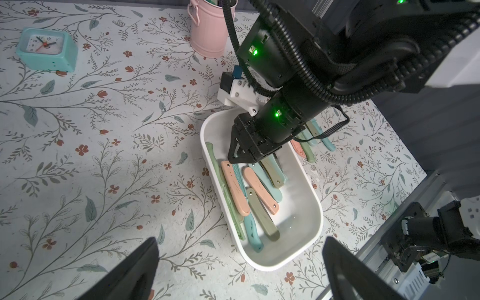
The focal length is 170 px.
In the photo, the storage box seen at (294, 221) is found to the right of the gripper.
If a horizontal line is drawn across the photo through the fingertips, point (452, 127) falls above it.
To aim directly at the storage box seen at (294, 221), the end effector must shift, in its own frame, down.
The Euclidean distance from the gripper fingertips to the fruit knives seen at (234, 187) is 20.7 centimetres.
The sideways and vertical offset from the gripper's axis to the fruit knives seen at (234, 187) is 0.9 centimetres left and 10.4 centimetres down.
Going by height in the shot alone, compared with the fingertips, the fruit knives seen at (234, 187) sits higher.
